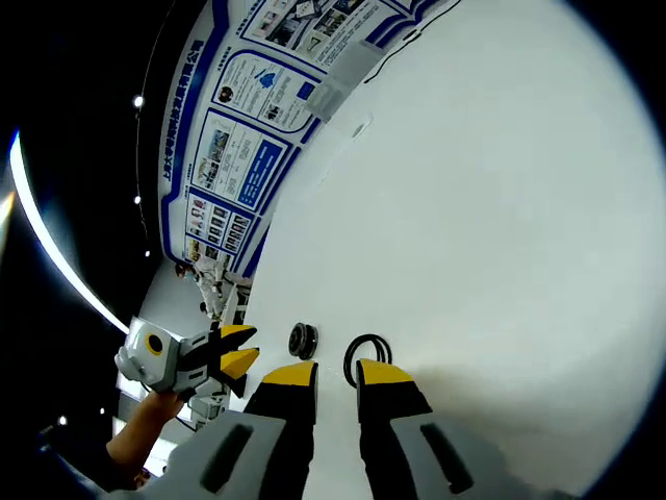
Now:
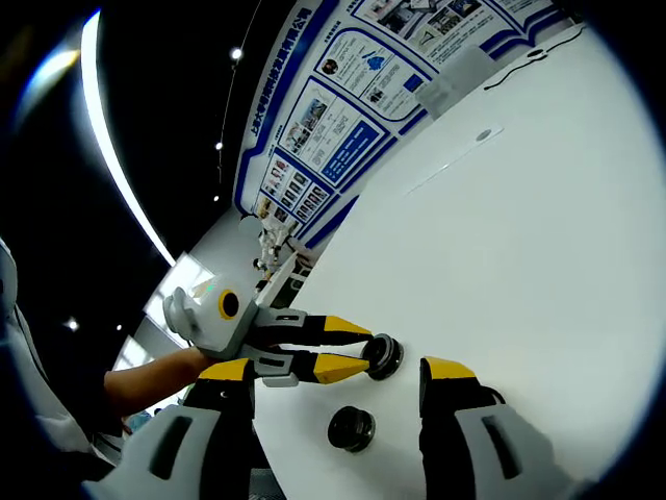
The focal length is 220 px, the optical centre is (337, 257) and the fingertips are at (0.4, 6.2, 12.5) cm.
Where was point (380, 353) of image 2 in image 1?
[298, 338]
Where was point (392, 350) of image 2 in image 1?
[305, 333]
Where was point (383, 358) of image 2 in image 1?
[301, 341]
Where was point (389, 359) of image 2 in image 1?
[306, 340]
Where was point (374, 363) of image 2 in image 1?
[296, 347]
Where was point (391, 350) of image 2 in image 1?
[305, 333]
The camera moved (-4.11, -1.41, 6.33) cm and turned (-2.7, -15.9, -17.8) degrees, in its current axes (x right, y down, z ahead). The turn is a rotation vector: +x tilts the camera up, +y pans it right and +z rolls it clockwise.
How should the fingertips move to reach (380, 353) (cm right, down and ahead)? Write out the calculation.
Match in image 1: (298, 338)
Lens distortion: too large to triangulate
Depth: about 18.2 cm
Right of the camera: about 3.9 cm
Down from the camera: about 8.6 cm
Offset = (right, down, depth) - fingertips = (3.9, 8.6, 18.2) - (0.4, 6.2, 12.5) = (3.5, 2.4, 5.7) cm
Is that point where the fingertips would close? no
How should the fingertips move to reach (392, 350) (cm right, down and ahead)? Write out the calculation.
Match in image 1: (305, 333)
Lens distortion: too large to triangulate
Depth: about 17.9 cm
Right of the camera: about 4.9 cm
Down from the camera: about 8.2 cm
Offset = (right, down, depth) - fingertips = (4.9, 8.2, 17.9) - (0.4, 6.2, 12.5) = (4.5, 2.0, 5.4) cm
Is that point where the fingertips would close? no
